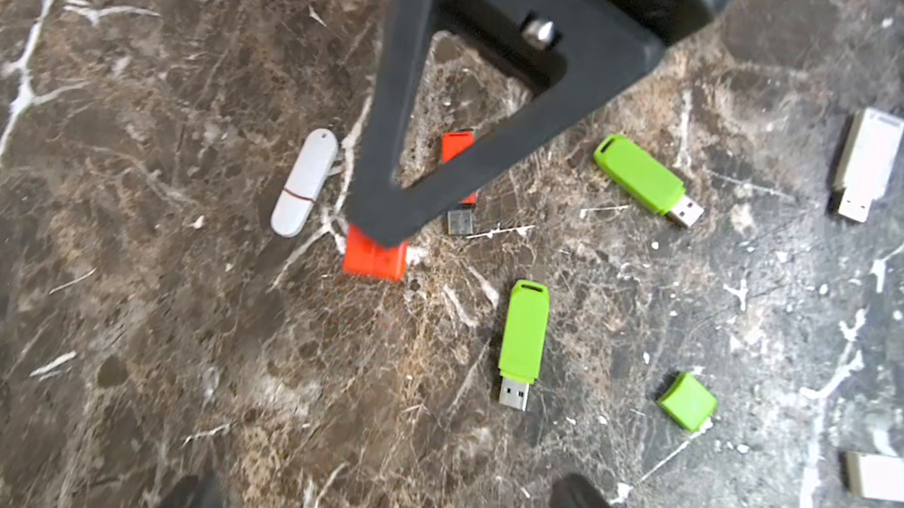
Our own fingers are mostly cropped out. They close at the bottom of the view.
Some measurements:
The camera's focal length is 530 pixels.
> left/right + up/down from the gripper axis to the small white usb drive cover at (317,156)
Left by 35 mm and down by 21 mm.
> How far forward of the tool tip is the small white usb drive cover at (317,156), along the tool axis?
~209 mm.
